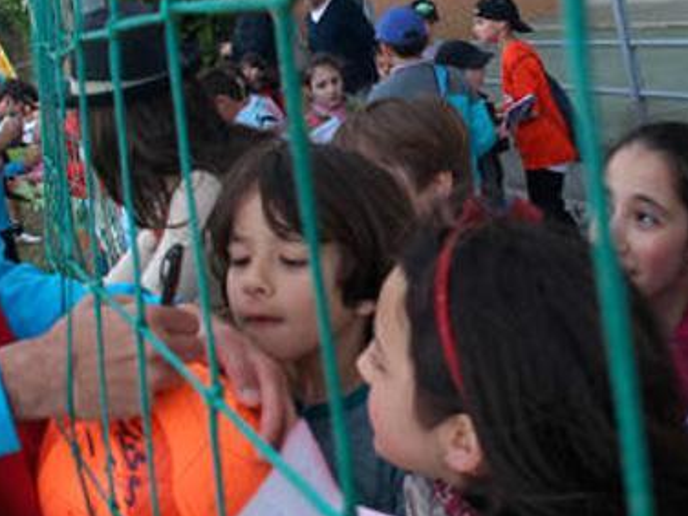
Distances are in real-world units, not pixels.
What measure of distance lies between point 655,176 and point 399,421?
1.16 metres

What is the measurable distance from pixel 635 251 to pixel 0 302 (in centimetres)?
104

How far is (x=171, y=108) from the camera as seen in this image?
215 centimetres

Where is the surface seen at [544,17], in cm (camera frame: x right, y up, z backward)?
(191, 230, -1177)

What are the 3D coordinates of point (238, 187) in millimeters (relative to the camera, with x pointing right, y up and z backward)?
(-137, 91, -1571)

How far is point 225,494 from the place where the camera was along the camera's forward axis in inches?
46.4

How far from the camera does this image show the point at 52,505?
4.50ft

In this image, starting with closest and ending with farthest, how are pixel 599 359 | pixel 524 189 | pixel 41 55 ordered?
pixel 599 359 < pixel 41 55 < pixel 524 189

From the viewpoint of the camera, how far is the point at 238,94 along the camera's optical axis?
421 centimetres

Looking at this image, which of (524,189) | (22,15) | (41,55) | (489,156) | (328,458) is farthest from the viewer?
(22,15)

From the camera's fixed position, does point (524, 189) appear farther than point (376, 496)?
Yes

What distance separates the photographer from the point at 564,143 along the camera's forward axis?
423 centimetres

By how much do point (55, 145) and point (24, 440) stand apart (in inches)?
32.5

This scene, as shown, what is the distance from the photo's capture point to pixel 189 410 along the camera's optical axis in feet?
4.08

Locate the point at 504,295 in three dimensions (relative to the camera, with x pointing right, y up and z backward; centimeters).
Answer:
(13, -3, -100)

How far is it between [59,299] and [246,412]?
0.56m

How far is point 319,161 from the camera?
155 centimetres

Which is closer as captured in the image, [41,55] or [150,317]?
[150,317]

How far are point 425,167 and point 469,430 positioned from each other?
1.51 metres

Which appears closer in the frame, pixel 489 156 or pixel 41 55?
pixel 41 55

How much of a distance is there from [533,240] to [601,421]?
0.53 feet

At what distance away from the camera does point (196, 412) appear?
1.23 metres

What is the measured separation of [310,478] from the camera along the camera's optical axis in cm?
103
